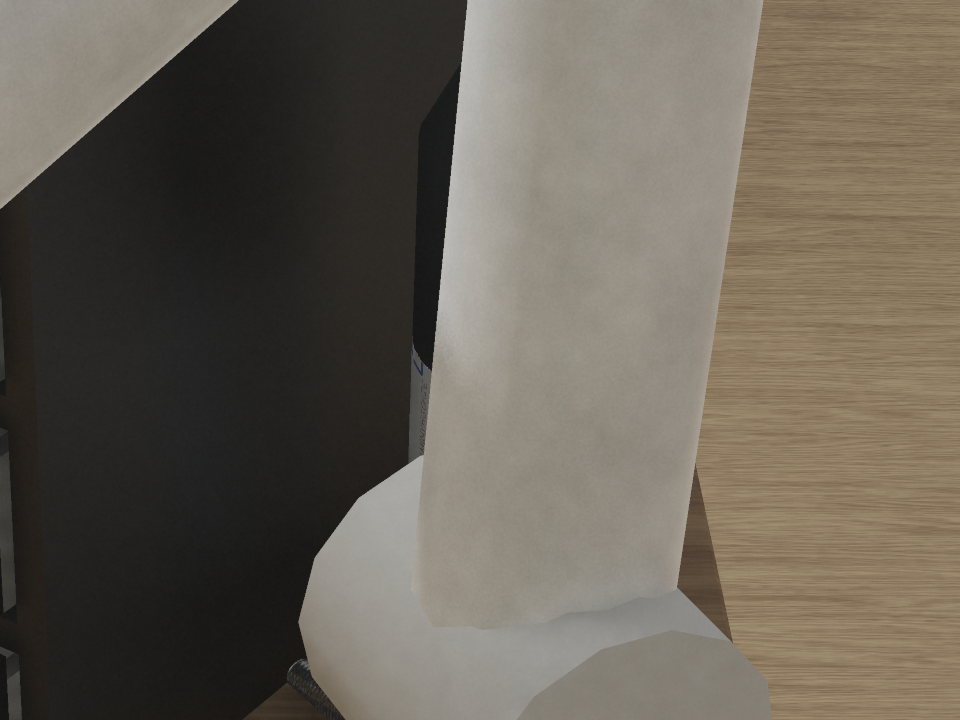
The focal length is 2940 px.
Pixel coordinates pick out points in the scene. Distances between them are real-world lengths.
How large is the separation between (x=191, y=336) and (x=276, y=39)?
0.102 meters

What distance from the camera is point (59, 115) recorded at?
0.620 m

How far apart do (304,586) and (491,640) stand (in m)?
0.320

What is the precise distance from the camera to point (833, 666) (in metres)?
2.364

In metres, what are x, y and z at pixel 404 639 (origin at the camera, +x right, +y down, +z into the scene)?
(-0.021, 0.076, 0.802)

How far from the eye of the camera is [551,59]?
0.705 m

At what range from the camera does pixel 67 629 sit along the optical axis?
963mm

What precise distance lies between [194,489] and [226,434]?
0.022 meters

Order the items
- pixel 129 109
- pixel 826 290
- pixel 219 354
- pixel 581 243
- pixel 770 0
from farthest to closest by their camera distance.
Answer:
pixel 770 0 → pixel 826 290 → pixel 219 354 → pixel 129 109 → pixel 581 243

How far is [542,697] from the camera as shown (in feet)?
2.498

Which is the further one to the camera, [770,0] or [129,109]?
[770,0]

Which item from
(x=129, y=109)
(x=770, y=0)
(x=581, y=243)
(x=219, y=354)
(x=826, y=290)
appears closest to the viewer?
(x=581, y=243)

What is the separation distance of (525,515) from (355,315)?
0.310 meters

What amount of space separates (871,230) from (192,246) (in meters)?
2.132

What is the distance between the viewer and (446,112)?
3.165 ft

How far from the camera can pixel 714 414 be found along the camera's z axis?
8.852 feet

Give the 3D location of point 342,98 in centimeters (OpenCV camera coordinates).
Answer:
(-4.7, -9.0, 101.0)

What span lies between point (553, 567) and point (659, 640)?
0.034 metres

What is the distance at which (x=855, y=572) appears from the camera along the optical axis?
2.482 m

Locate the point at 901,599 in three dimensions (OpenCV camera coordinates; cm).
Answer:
(35.1, 19.9, 245.0)

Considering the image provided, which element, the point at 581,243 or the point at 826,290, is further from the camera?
the point at 826,290

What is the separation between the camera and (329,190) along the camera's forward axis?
1.021 m

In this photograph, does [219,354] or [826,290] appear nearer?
[219,354]
